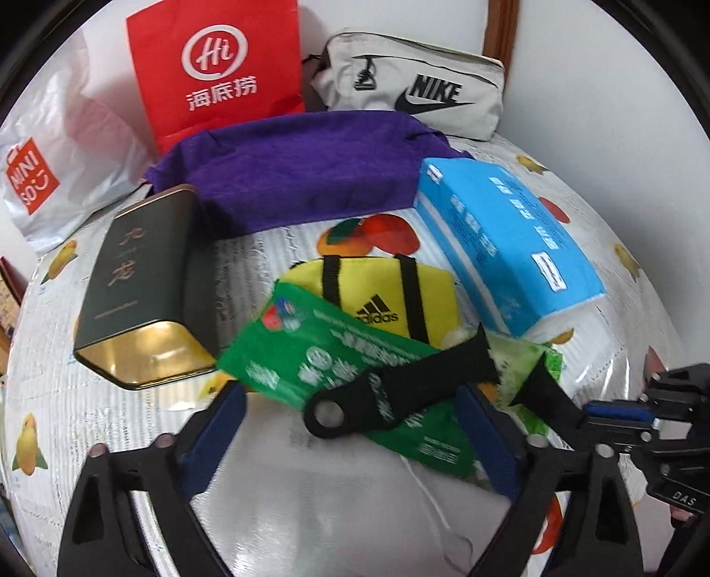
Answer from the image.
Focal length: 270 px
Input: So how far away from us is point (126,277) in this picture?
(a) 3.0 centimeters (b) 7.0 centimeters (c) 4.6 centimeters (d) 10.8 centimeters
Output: (d)
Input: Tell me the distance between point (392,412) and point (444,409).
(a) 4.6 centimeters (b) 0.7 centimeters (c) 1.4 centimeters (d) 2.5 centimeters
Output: (d)
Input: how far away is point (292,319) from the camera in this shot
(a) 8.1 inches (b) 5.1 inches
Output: (b)
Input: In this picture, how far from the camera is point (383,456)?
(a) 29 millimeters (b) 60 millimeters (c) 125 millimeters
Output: (c)
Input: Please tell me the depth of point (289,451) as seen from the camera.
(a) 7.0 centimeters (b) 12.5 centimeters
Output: (b)
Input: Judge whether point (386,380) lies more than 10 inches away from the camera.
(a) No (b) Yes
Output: (a)
